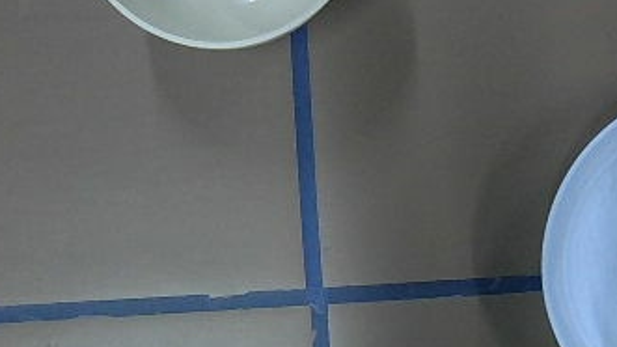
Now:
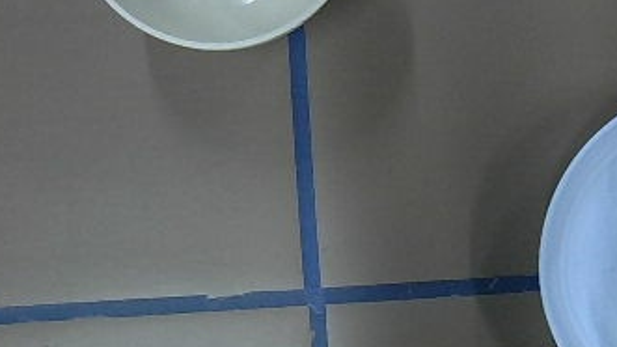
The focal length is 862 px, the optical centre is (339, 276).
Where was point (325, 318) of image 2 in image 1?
[326, 317]
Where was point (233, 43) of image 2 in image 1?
[235, 43]
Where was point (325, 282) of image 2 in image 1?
[327, 282]
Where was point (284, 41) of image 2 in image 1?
[286, 41]
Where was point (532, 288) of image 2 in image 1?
[534, 288]
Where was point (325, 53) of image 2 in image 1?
[327, 52]
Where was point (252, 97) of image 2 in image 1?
[254, 97]
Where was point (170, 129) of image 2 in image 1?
[172, 128]
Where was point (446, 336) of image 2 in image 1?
[448, 336]
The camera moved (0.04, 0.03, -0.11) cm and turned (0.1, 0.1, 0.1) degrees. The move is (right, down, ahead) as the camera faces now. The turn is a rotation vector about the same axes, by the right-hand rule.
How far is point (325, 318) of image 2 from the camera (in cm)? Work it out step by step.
In image 1: (326, 317)
Lens distortion: small
With the camera's turn undone = (326, 317) rotated by (-0.1, -0.1, -0.1) degrees = (325, 319)
Disparity in y = 319 - 318 = 1 px, too small to triangulate
Depth by eye ≈ 50.5 cm
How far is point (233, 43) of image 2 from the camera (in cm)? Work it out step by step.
In image 1: (235, 43)
Lens distortion: small
With the camera's turn undone = (235, 43) rotated by (-0.1, -0.1, -0.1) degrees = (233, 45)
Disparity in y = 45 - 43 = 2 px, too small to triangulate
Depth by eye ≈ 44.7 cm
